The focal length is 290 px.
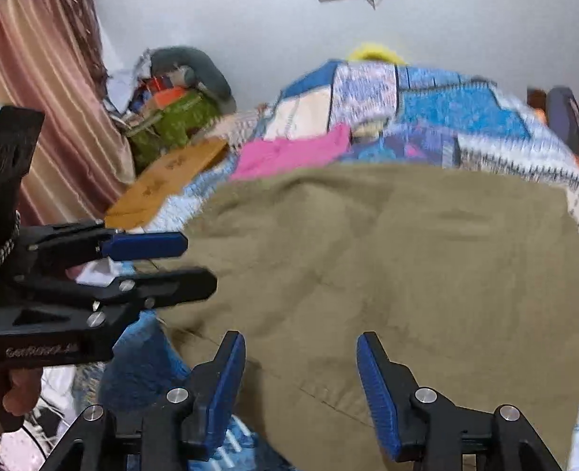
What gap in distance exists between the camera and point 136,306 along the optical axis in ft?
0.394

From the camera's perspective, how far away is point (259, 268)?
0.659 feet

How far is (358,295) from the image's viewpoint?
17.0 cm

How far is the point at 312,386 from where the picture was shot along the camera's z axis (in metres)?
0.129

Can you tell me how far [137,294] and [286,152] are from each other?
52.8 centimetres

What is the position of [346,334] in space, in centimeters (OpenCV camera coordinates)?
(3.1, 5.3, 15.0)

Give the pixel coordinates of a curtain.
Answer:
(14, 97)

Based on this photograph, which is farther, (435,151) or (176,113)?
(176,113)

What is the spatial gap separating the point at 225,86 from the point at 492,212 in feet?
5.817

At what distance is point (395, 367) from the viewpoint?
0.086m

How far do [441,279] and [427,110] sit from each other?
1.533 feet

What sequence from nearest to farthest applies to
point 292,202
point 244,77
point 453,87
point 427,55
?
point 292,202, point 453,87, point 427,55, point 244,77

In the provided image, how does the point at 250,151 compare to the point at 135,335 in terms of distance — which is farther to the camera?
the point at 250,151

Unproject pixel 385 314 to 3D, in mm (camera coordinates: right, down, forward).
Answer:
(56, 45, 159)

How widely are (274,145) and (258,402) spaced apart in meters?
0.586

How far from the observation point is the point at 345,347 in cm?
14.4

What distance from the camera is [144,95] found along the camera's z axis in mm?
1511

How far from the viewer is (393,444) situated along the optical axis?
58mm
